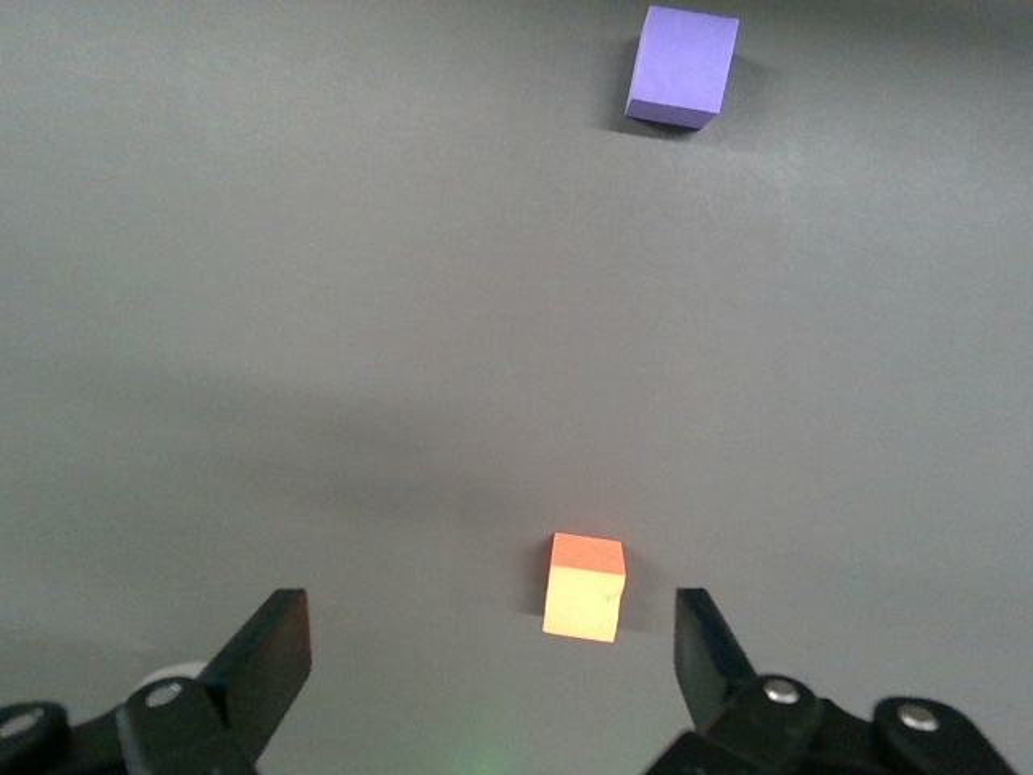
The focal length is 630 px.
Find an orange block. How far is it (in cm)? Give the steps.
Pixel: (583, 590)
Edges: (578, 639), (592, 538)
Size in the image = sqrt((592 - 578)^2 + (639 - 538)^2) = 102 px
True size ≈ 8.3 cm
Depth = focal length * true size / size in the image = 630 * 8.3 / 102 = 51.3 cm
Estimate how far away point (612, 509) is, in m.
0.55
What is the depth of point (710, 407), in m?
0.52
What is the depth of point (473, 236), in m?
0.51
